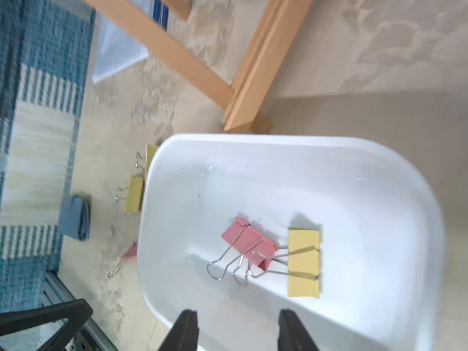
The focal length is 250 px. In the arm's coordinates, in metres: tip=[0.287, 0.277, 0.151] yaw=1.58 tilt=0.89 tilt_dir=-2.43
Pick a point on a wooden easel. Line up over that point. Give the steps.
Wooden easel: at (240, 97)
Spot straight below the gripper: (346, 278)
Offset right in the image ≈ -0.054 m
Offset up in the image ≈ 0.133 m
Image right, in the arm's axes = (cos(yaw), sin(yaw)) = (cos(1.58), sin(1.58)) = (-0.009, 1.000)
Image up, in the arm's axes = (-sin(yaw), cos(yaw)) = (-1.000, -0.009)
Move = offset right × image right + offset up × image up = -0.054 × (-0.009, 1.000) + 0.133 × (-1.000, -0.009) = (-0.133, -0.055) m
Goal = tip + move = (0.287, 0.277) + (-0.133, -0.055) = (0.154, 0.222) m
Length of the move = √((-0.133)² + (-0.055)²) = 0.144 m
Lined up to begin with (within 0.02 m)? 0.144 ≥ 0.02, so no
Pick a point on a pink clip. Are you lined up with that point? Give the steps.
Pink clip: at (252, 242)
Spot straight below the gripper: (346, 278)
Offset right in the image ≈ -0.081 m
Offset up in the image ≈ 0.024 m
Image right, in the arm's axes = (cos(yaw), sin(yaw)) = (cos(1.58), sin(1.58)) = (-0.009, 1.000)
Image up, in the arm's axes = (-sin(yaw), cos(yaw)) = (-1.000, -0.009)
Move = offset right × image right + offset up × image up = -0.081 × (-0.009, 1.000) + 0.024 × (-1.000, -0.009) = (-0.023, -0.081) m
Goal = tip + move = (0.287, 0.277) + (-0.023, -0.081) = (0.264, 0.196) m
Length of the move = √((-0.023)² + (-0.081)²) = 0.084 m
Lined up (within 0.02 m)? 0.084 ≥ 0.02, so no
